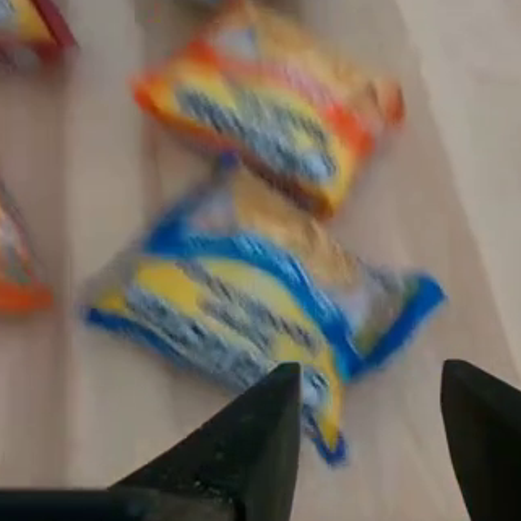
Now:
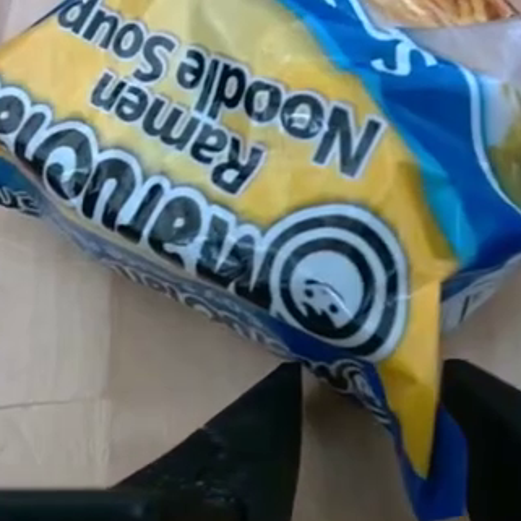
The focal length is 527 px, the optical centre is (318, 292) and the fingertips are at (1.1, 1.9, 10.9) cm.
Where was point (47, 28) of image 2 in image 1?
[170, 270]
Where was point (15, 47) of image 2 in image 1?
[154, 277]
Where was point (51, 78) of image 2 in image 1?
[177, 296]
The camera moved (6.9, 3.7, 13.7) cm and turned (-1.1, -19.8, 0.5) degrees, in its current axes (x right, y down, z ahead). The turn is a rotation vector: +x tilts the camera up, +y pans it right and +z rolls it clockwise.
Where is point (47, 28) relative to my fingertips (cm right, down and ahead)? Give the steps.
Same point in image 1: (170, 270)
Lens distortion: small
Corrected for the turn = (170, 270) rotated by (1.1, 19.8, -0.5) degrees = (356, 261)
Disparity in x = 356 - 47 = 309 px
Pixels from centre = 356 - 318 = 38 px
Depth = (focal length * move right - pixels from centre * move ahead) / disparity = (527 * 6.9 - 38 * 13.7) / 309 = (3636.3 - 520.6) / 309 = 3115.7 / 309 = 10.1 cm
Right of the camera = (x - centre x) * depth / focal length = (47 - 318) * 10.1 / 527 = -5.2 cm
Down from the camera = (y - centre y) * depth / focal length = (28 - 292) * 10.1 / 527 = -5.1 cm
Offset = (right, down, depth) - fingertips = (-5.2, -5.1, 10.1) - (1.1, 1.9, 10.9) = (-6.3, -7.0, -0.8) cm
Between the fingers? no
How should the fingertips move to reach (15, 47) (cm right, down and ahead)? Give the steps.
Same point in image 1: (154, 277)
Lens distortion: small
Corrected for the turn = (154, 277) rotated by (1.1, 19.8, -0.5) degrees = (341, 268)
Disparity in x = 341 - 15 = 326 px
Pixels from centre = 341 - 318 = 23 px
Depth = (focal length * move right - pixels from centre * move ahead) / disparity = (527 * 6.9 - 23 * 13.7) / 326 = (3636.3 - 315.1) / 326 = 3321.2 / 326 = 10.2 cm
Right of the camera = (x - centre x) * depth / focal length = (15 - 318) * 10.2 / 527 = -5.9 cm
Down from the camera = (y - centre y) * depth / focal length = (47 - 292) * 10.2 / 527 = -4.7 cm
Offset = (right, down, depth) - fingertips = (-5.9, -4.7, 10.2) - (1.1, 1.9, 10.9) = (-7.0, -6.6, -0.7) cm
Between the fingers? no
